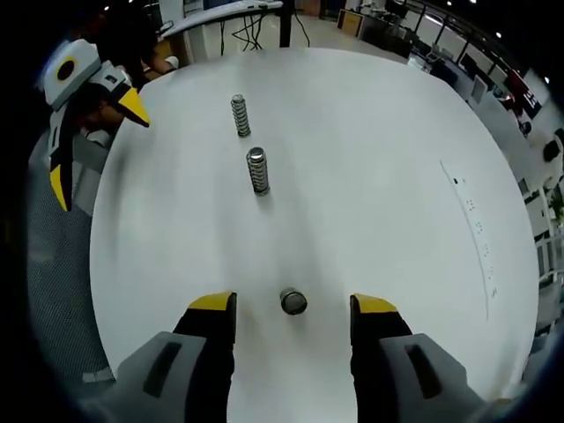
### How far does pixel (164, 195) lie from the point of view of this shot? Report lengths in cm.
Depth: 18.1 cm.

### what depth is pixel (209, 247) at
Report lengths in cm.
Estimated at 16.4 cm.

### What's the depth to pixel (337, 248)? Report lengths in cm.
About 17.0 cm.

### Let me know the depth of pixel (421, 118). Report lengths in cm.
27.2 cm from the camera.

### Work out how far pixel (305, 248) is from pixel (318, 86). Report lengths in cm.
About 28.1 cm, straight-line.

